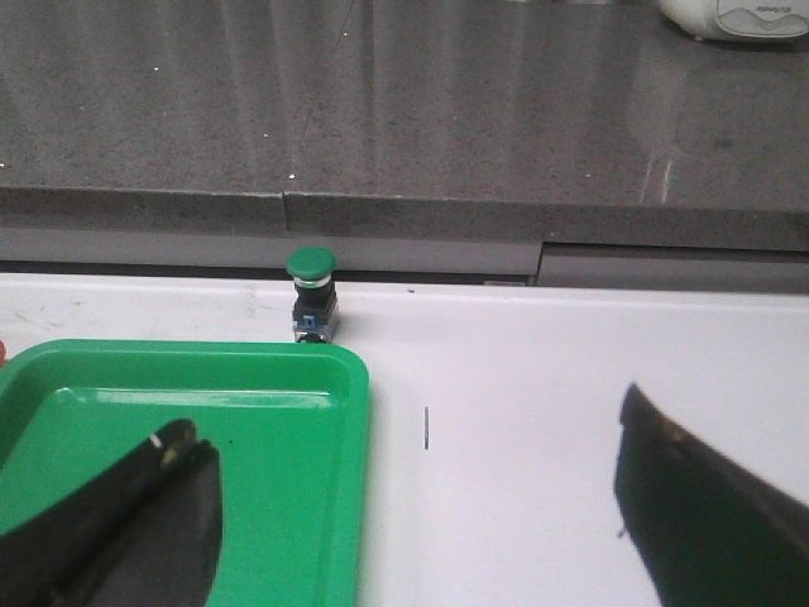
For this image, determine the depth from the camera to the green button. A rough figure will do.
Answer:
about 0.48 meters
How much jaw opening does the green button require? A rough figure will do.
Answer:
about 0.04 meters
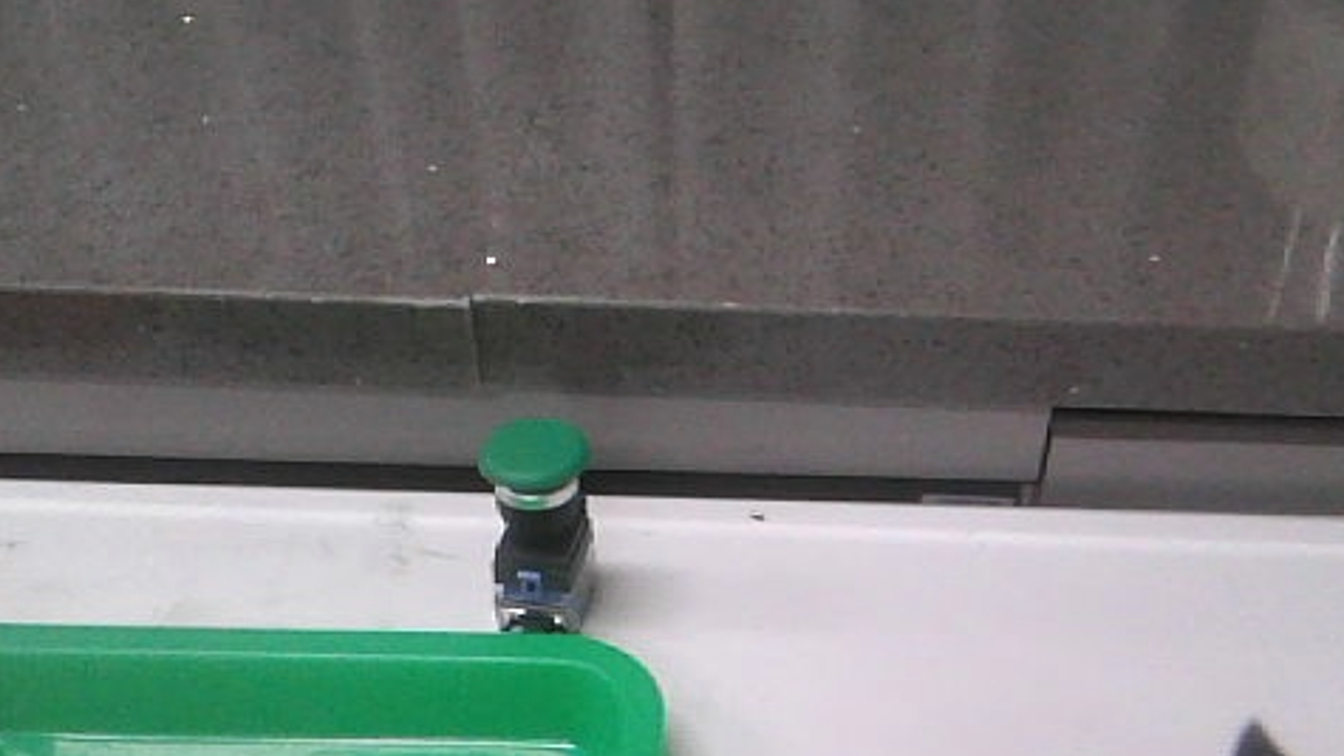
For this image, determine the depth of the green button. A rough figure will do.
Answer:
about 0.48 meters
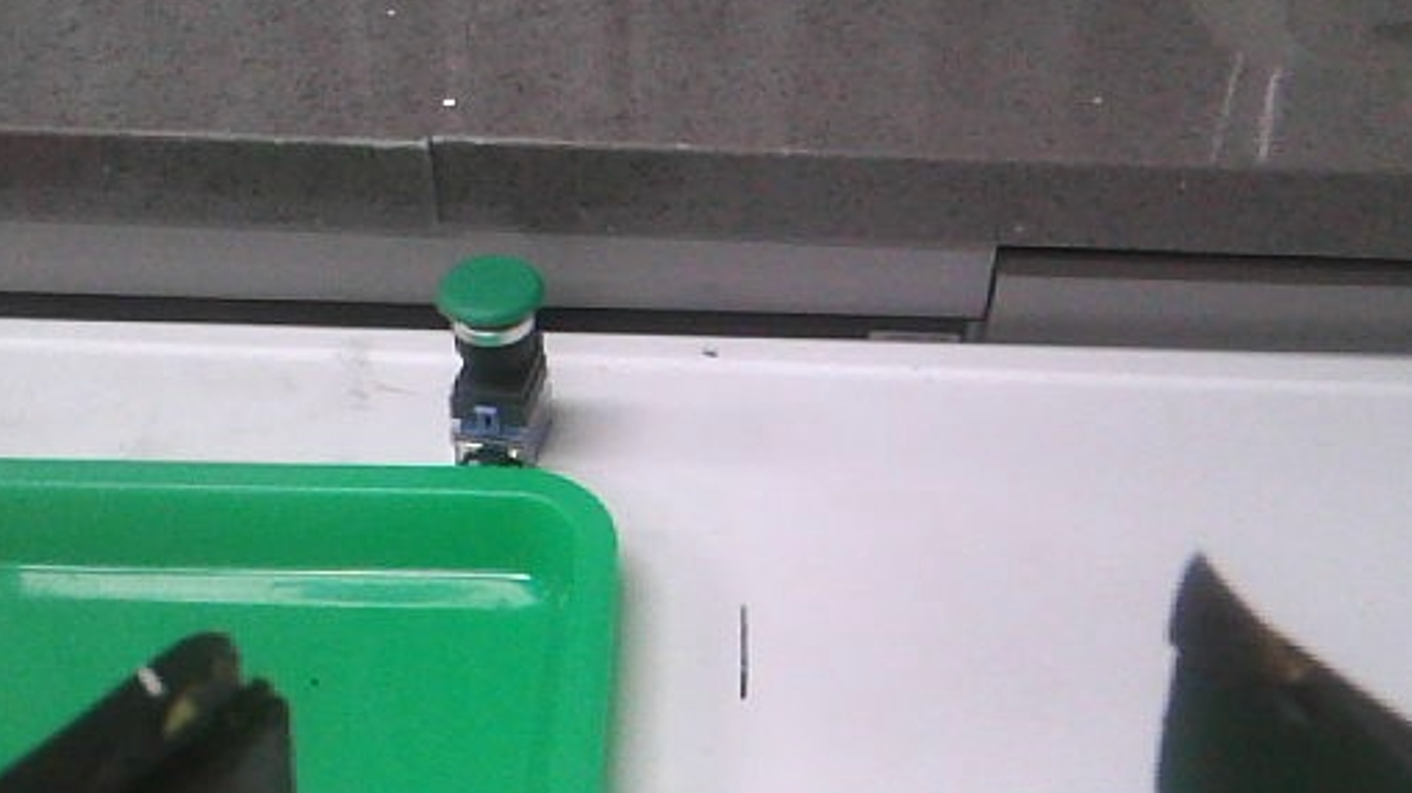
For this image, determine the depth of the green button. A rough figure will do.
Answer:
about 0.48 meters
